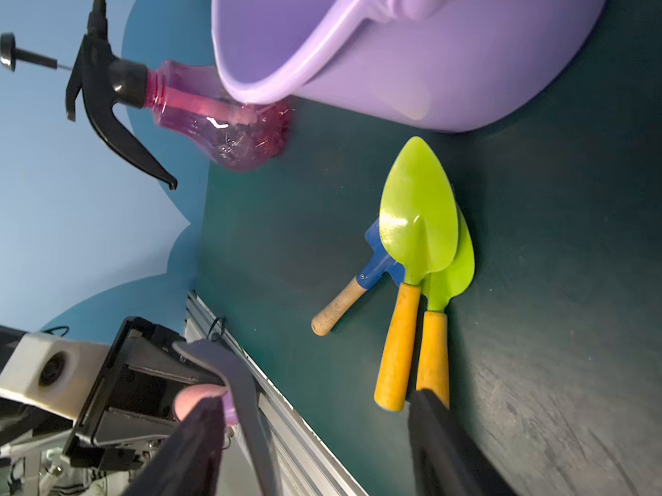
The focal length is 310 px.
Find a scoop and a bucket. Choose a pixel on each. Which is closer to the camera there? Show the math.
Scoop: pixel (418, 209), depth: about 25.8 cm
Bucket: pixel (427, 51), depth: about 15.1 cm
Compare the depths: 15.1 < 25.8
Closer to the camera: bucket
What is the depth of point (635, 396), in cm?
16.7
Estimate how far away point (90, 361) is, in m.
0.221
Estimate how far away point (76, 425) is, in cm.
21.0
